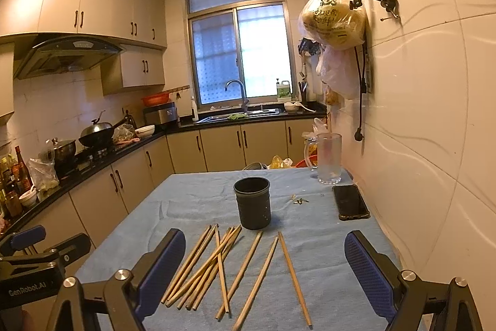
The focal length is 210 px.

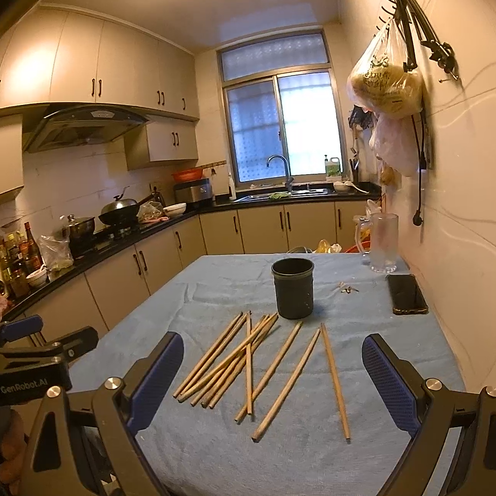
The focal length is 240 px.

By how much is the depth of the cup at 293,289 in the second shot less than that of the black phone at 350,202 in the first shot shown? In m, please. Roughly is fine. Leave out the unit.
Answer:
0.09
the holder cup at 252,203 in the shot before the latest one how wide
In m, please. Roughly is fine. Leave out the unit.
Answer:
0.07
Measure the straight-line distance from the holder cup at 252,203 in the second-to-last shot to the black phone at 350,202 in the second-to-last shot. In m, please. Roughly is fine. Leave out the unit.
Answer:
0.26
